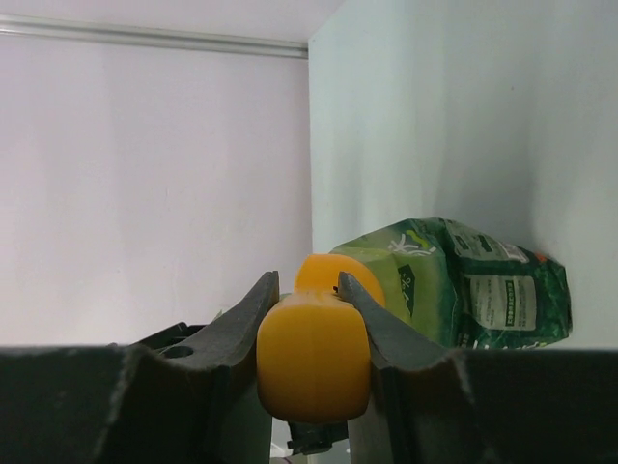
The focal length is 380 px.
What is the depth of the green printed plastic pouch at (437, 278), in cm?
32.1
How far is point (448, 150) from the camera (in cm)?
44.6
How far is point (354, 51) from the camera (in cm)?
65.6
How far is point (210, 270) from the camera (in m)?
0.92
